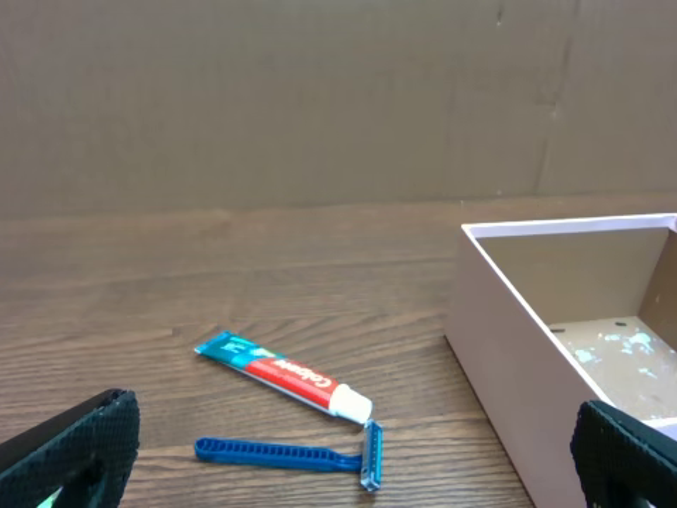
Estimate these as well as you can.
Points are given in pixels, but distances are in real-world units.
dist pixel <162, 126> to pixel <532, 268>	44.1 centimeters.
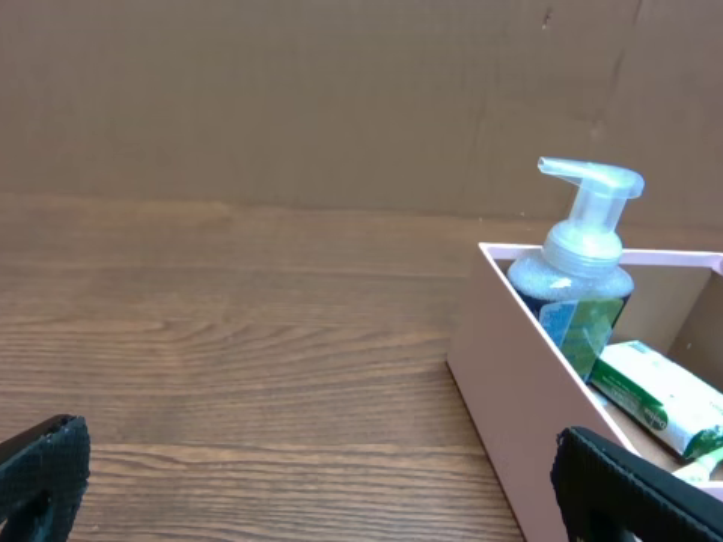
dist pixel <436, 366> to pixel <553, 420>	14.0 centimeters.
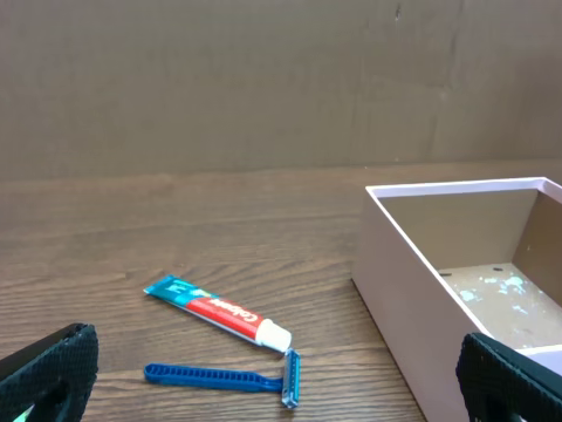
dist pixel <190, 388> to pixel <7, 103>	48.1 centimeters.
